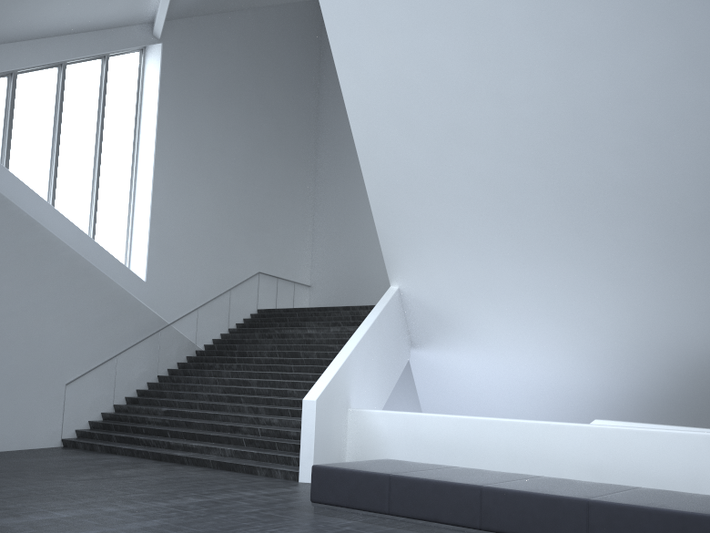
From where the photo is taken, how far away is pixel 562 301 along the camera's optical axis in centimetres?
1487

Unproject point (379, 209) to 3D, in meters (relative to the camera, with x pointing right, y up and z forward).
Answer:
(0.49, 1.16, 16.42)

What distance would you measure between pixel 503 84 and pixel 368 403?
6680 millimetres

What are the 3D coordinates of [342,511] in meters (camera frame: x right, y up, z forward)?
(-0.14, -2.81, 9.17)

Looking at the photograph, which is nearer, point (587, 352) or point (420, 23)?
point (420, 23)

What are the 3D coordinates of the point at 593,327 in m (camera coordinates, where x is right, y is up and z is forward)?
(4.44, -1.13, 14.85)

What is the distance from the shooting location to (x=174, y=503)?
32.3ft

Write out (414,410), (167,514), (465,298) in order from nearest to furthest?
(167,514), (465,298), (414,410)

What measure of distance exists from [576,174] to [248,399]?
7.99 metres

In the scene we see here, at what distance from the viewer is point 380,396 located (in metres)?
16.5

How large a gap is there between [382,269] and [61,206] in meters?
10.5

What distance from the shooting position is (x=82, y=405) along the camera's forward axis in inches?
676

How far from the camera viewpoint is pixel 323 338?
64.6ft

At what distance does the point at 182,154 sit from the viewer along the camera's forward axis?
20653 mm

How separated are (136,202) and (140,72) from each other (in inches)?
128

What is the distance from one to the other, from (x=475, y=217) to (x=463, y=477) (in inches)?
269

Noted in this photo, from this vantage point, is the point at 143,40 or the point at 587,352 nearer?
the point at 587,352

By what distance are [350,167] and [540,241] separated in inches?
524

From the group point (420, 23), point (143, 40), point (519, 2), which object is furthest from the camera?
point (143, 40)

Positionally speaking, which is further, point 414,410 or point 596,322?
point 414,410

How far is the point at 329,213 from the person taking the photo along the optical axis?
26962 millimetres

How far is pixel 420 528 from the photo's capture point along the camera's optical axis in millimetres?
8487

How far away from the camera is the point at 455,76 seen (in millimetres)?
12562
